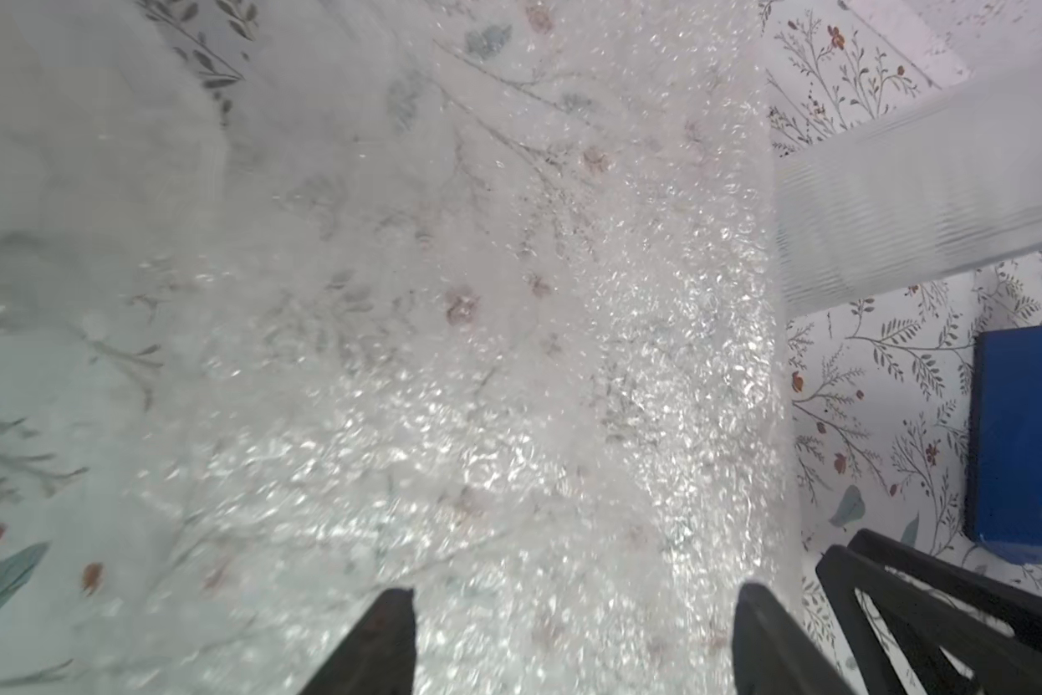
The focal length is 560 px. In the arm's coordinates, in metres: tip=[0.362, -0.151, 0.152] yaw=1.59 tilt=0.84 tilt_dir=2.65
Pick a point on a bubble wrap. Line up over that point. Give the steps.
Bubble wrap: at (473, 411)
Going straight down, the gripper lands at: (416, 517)
Error right in the image ≈ 0.021 m
Error up in the image ≈ 0.040 m
Image right, in the arm's axes = (cos(yaw), sin(yaw)) = (cos(1.59), sin(1.59)) = (-0.019, 1.000)
Image up, in the arm's axes = (-sin(yaw), cos(yaw)) = (-1.000, -0.019)
Move = error right * image right + error up * image up = 0.021 * (-0.019, 1.000) + 0.040 * (-1.000, -0.019) = (-0.040, 0.020) m
Goal = tip + move = (0.362, -0.151) + (-0.040, 0.020) = (0.322, -0.131) m
Distance to move = sqrt((-0.040)^2 + 0.020^2) = 0.045 m
Lined up before moving (within 0.02 m)? 0.045 >= 0.02, so no
